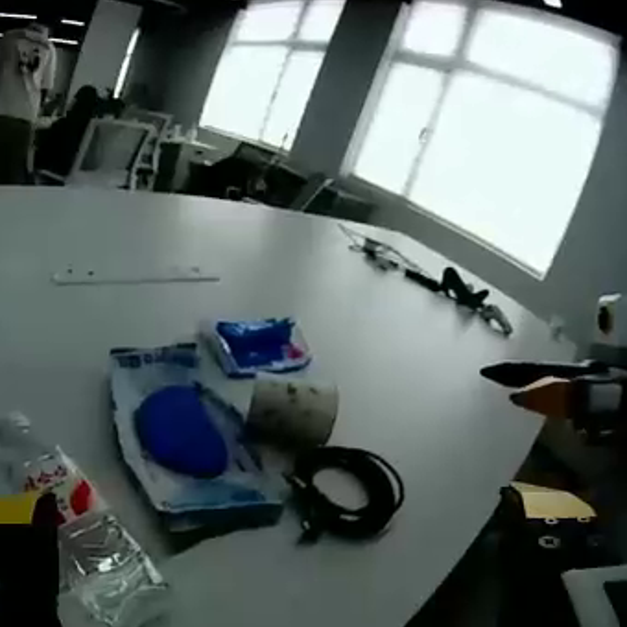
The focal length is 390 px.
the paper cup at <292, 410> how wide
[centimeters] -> Approximately 8.2 cm.
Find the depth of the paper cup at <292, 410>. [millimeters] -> Approximately 361 mm.
